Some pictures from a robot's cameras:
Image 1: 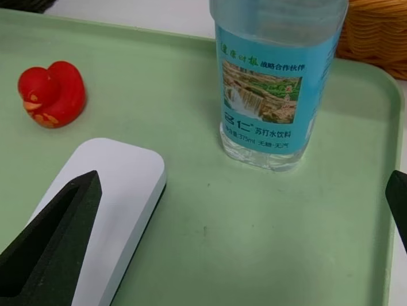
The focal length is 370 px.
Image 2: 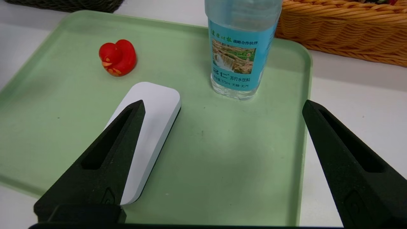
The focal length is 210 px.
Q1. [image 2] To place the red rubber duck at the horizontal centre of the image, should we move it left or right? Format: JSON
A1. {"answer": "right"}

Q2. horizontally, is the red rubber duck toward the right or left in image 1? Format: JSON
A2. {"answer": "left"}

